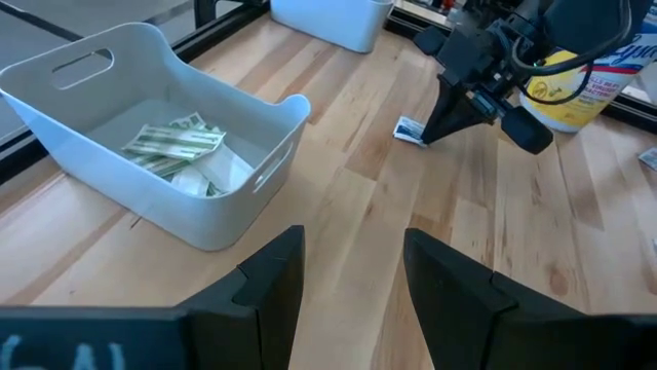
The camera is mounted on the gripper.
Prompt: To center the gripper on the bin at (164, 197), go left or right? Tell me briefly.
Response: Left, I think.

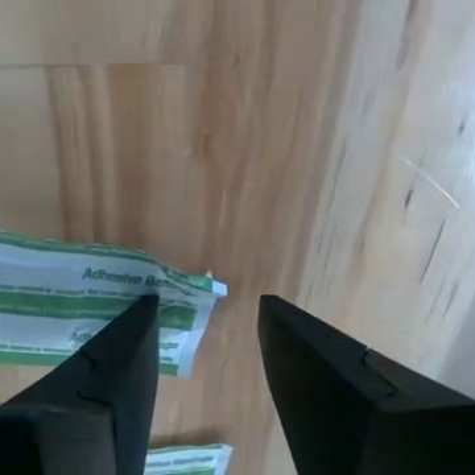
Prompt: To center the gripper on the green strip at (8, 298), go left or right? Tell me briefly.
Response: Left, I think.

